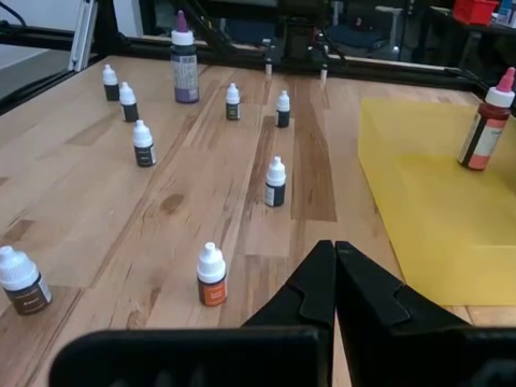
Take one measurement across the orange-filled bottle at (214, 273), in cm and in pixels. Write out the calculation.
True size ≈ 1.8 cm
Endpoints: (197, 274), (225, 273)
Apparent size = √((225 − 197)² + (274 − 273)²) = 28 px
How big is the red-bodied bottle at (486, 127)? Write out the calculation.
True size ≈ 12.5 cm
Endpoints: (468, 168), (514, 68)
Apparent size = √((514 − 468)² + (168 − 68)²) = 110 px
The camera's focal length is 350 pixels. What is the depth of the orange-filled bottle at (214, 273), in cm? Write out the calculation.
Depth = focal length × true size / apparent size = 350 × 1.8 / 28 = 22.5 cm
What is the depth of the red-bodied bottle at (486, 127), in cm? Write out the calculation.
Depth = focal length × true size / apparent size = 350 × 12.5 / 110 = 39.8 cm
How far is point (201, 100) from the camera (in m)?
0.55
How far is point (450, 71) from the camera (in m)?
0.75
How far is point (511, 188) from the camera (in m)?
0.40
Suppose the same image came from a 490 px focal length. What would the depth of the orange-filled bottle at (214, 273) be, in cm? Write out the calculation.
Depth = focal length × true size / apparent size = 490 × 1.8 / 28 = 31.5 cm
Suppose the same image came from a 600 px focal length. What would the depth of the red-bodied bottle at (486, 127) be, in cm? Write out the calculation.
Depth = focal length × true size / apparent size = 600 × 12.5 / 110 = 68.2 cm
